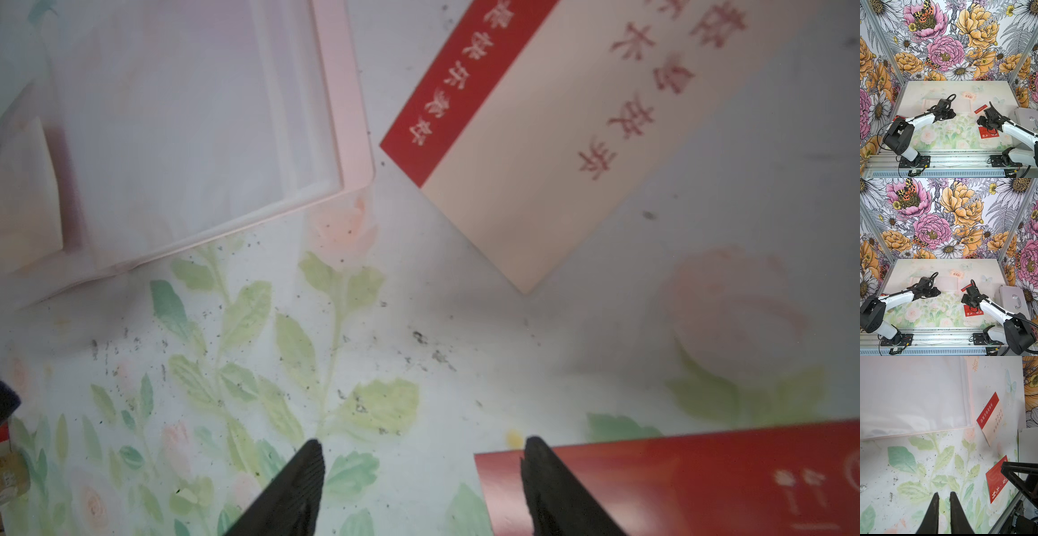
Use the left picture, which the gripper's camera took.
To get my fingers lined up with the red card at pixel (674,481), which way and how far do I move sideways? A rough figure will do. Should be 4 inches right.
